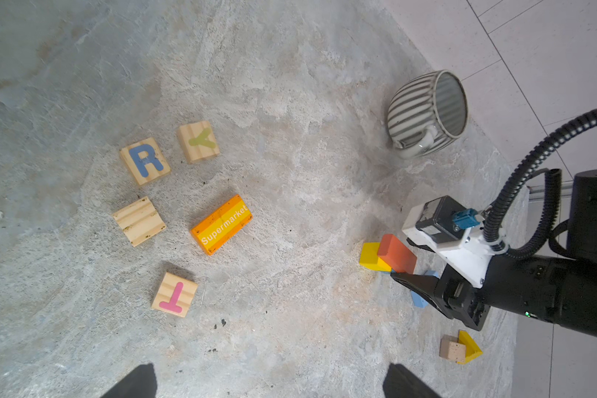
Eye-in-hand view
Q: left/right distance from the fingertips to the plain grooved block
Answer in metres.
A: 0.107 m left
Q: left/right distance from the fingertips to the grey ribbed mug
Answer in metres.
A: 0.208 m right
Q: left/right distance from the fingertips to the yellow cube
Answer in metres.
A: 0.139 m right
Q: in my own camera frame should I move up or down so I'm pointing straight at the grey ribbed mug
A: up
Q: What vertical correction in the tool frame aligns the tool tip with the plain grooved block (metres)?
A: 0.006 m up
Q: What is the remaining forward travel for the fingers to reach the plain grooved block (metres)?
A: approx. 0.128 m
